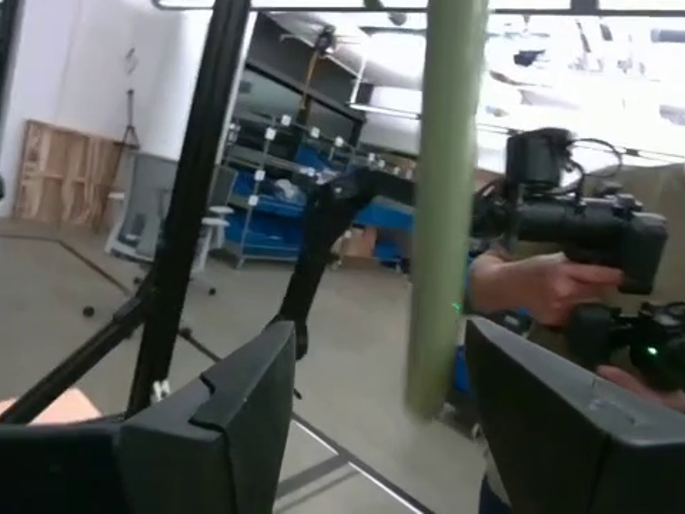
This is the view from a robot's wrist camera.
Q1. Depth to the spot at pixel (96, 227), please.
1: 4.79 meters 2: 2.82 meters
A1. 1

Q2. Tell me the distance from the viewpoint to the spot at pixel (19, 463).
1: 0.02 meters 2: 0.03 meters
A2. 2

Q3. Tell me the distance from the viewpoint to the spot at pixel (453, 459).
1: 2.60 meters 2: 9.67 meters 3: 5.02 meters
A3. 1

Q4. Quick one: depth of the spot at pixel (341, 456)?
1: 1.17 meters 2: 2.34 meters 3: 0.58 meters
A4. 2

